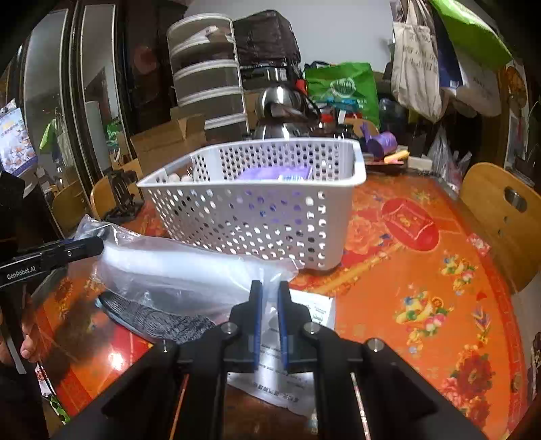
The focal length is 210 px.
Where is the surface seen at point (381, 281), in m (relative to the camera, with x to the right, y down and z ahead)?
(0.138, 0.059, 0.221)

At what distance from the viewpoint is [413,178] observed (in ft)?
1.495

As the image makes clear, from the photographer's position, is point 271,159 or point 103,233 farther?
point 271,159

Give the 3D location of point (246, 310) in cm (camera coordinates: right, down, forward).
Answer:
(-1.0, 3.6, 9.2)

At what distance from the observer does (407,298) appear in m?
0.193

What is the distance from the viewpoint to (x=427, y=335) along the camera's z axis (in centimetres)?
14.9

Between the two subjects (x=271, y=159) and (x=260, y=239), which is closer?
(x=260, y=239)

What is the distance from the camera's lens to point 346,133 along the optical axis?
559mm

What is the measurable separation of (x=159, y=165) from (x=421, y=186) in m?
0.735

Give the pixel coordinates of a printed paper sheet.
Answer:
[314,311]

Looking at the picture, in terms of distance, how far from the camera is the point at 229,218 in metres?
0.229

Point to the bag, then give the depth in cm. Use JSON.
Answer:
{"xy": [176, 267], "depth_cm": 14.2}

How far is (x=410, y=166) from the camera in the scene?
0.513 meters

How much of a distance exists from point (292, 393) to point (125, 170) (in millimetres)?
834

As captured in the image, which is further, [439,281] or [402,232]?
[402,232]

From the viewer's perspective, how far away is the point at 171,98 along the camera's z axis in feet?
3.328

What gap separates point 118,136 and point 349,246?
80.42 inches

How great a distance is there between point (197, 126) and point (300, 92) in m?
0.306

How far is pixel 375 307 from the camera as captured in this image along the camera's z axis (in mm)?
195
